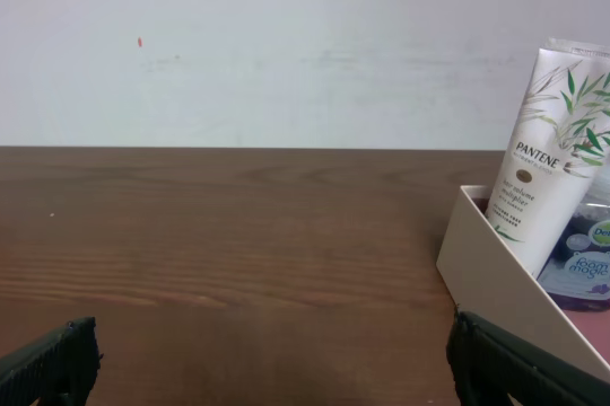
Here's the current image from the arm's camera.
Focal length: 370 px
* **the Pantene tube near (568, 133) sideways distance from gripper (cm):** 19.0 to the right
* **the bottle near (583, 272) separation from fingertips (cm):** 32.2
* **end effector to the Pantene tube near (568, 133) axial (cm):** 15.3
